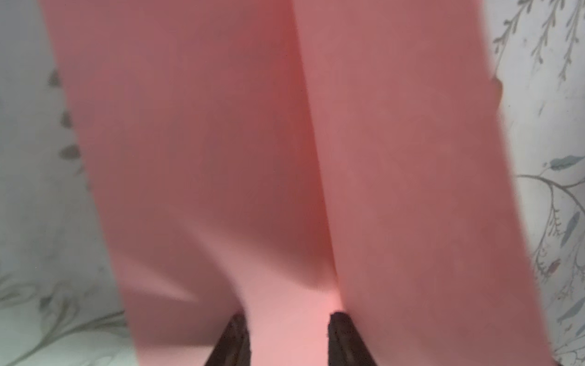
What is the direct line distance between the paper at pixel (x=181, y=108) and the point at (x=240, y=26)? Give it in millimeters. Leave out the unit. 20
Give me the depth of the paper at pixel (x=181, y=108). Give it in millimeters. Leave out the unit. 63
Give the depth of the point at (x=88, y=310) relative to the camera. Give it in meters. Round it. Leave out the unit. 0.08
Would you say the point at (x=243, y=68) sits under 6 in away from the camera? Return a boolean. true
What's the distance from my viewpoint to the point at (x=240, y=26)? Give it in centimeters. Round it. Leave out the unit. 6
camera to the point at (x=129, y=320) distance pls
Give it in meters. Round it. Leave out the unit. 0.08
